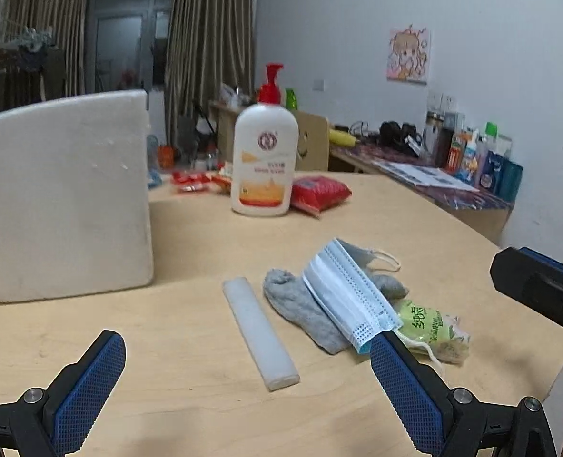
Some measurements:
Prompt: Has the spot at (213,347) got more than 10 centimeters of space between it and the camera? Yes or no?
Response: yes

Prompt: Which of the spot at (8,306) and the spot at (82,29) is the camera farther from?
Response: My answer is the spot at (82,29).

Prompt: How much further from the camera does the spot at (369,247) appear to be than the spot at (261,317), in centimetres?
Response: 14.6 centimeters behind.

